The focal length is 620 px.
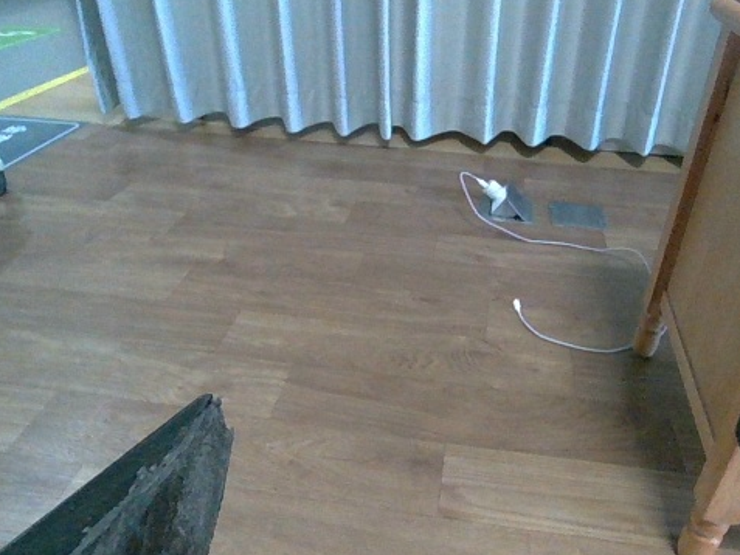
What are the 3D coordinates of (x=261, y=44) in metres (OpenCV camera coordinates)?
(-0.283, -0.613, 1.665)

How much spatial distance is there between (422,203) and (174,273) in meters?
0.572

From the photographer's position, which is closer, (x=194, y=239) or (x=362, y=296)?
(x=362, y=296)

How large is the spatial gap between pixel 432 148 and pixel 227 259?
75.9 cm

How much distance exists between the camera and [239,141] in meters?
1.739

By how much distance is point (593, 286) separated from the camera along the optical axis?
115.1 cm

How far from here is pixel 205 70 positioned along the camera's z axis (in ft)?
5.672

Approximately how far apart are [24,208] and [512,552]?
124.5 cm

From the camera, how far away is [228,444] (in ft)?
0.338

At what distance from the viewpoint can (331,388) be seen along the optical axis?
918mm

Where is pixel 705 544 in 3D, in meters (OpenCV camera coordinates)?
(0.355, 0.284, 0.619)

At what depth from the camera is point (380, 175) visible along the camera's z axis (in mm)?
1567

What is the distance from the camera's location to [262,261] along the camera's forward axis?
47.81 inches

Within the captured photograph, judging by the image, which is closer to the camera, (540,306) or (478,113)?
(540,306)

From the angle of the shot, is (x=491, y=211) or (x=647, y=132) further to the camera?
(x=647, y=132)

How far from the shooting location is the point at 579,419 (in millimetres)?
857

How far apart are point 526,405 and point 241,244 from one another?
26.45 inches

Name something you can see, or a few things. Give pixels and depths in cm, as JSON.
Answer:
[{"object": "floor", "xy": [307, 382], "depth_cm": 93.2}]
